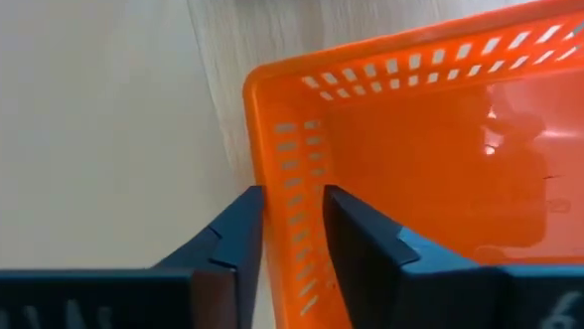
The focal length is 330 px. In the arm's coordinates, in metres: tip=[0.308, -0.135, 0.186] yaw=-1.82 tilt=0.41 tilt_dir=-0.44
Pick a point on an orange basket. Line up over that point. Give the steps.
Orange basket: pixel (421, 140)
Where the gripper would land: (297, 203)
Error right in the picture ≈ 0.074 m
Error up in the picture ≈ 0.027 m
Picture right, in the arm's axes = (cos(yaw), sin(yaw)) = (cos(-1.82), sin(-1.82)) = (-0.247, -0.969)
Picture up, in the arm's axes = (-sin(yaw), cos(yaw)) = (0.969, -0.247)
Move = error right × picture right + error up × picture up = 0.074 × (-0.247, -0.969) + 0.027 × (0.969, -0.247) = (0.008, -0.078) m
Target = tip + move = (0.308, -0.135) + (0.008, -0.078) = (0.316, -0.213) m
Length of the move = √(0.008² + (-0.078)²) = 0.078 m
Lined up before the move (within 0.02 m)? 0.078 ≥ 0.02, so no
